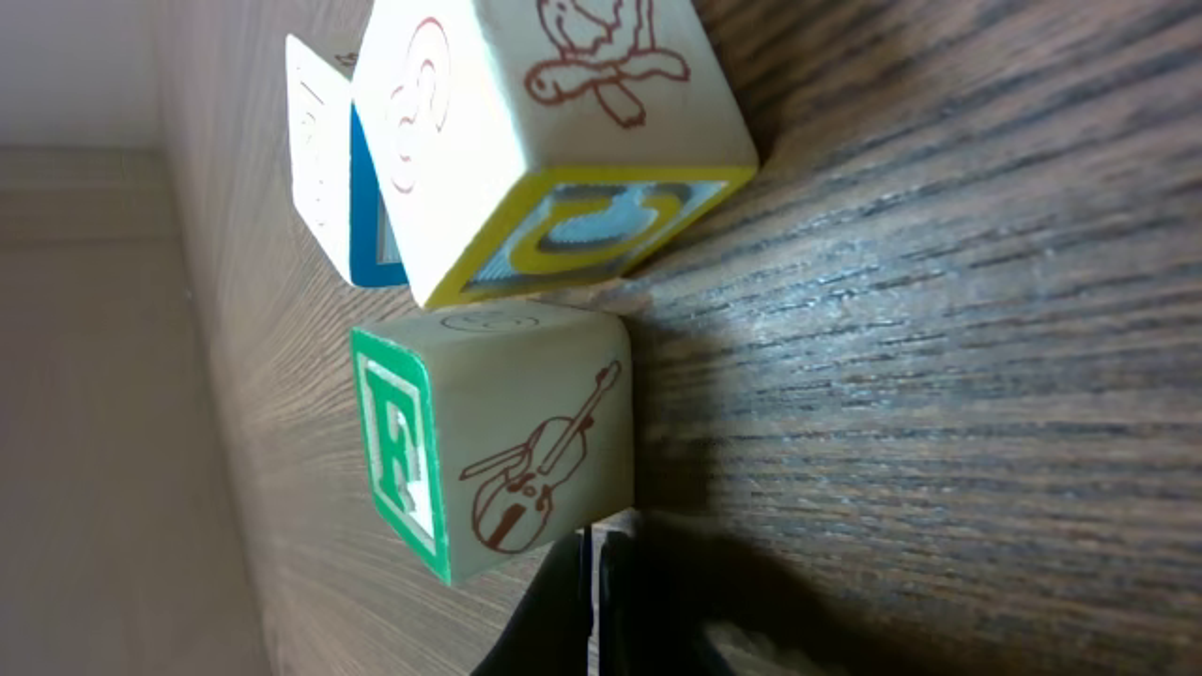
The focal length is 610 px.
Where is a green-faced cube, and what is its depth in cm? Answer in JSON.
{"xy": [491, 382], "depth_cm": 7.4}
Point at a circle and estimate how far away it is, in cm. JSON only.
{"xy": [491, 320], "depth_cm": 8.3}
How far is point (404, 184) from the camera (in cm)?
6.4
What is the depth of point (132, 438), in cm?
69.1
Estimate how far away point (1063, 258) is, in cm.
4.5
